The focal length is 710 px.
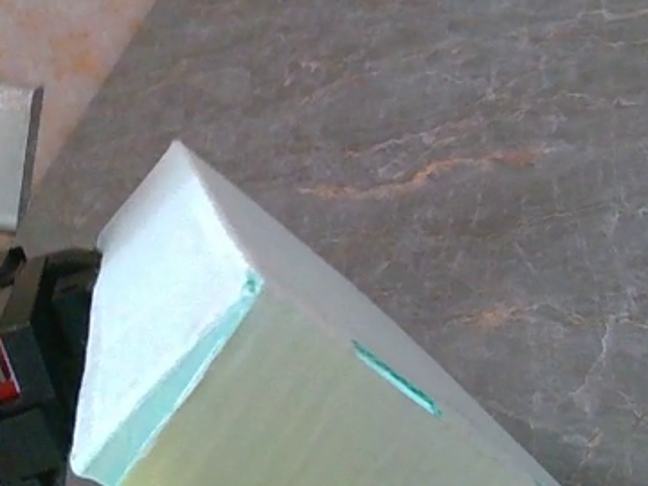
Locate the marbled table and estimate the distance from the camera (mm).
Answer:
[600, 112], 400 mm

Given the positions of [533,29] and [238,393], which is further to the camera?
[533,29]

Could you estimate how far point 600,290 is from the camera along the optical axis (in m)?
0.355

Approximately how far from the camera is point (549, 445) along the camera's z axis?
335 millimetres

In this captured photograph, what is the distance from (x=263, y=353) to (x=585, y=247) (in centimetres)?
31.2

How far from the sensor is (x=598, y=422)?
32.7 centimetres

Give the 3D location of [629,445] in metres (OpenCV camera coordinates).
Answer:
(0.138, 0.092, 0.315)

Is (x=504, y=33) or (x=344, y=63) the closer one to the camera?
(x=504, y=33)

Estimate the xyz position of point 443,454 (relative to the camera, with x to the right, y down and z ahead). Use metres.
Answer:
(0.018, 0.032, 0.105)

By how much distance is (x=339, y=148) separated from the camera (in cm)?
50.7

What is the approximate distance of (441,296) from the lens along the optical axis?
40.6 cm

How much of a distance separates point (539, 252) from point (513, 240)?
0.057ft

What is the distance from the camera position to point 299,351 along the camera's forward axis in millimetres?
95

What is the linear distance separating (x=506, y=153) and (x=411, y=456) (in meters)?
0.345

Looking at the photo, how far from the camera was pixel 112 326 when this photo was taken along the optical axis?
0.135 metres

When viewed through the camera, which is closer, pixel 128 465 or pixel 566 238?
pixel 128 465

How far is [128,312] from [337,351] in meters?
0.053

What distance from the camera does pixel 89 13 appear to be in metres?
0.760
